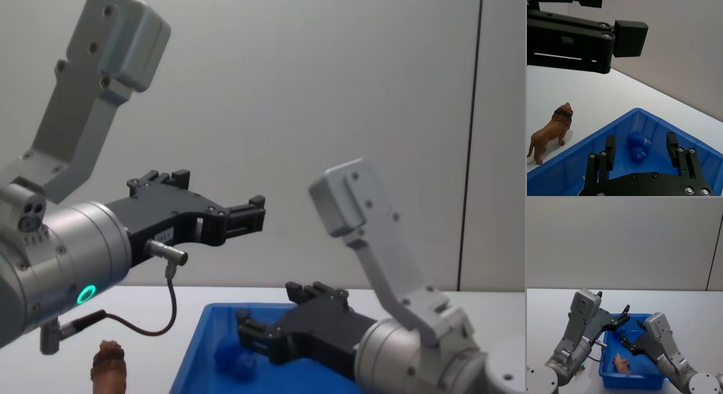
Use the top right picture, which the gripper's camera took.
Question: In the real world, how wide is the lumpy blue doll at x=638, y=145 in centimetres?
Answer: about 4.2 cm

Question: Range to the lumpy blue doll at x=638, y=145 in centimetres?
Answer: about 28.6 cm

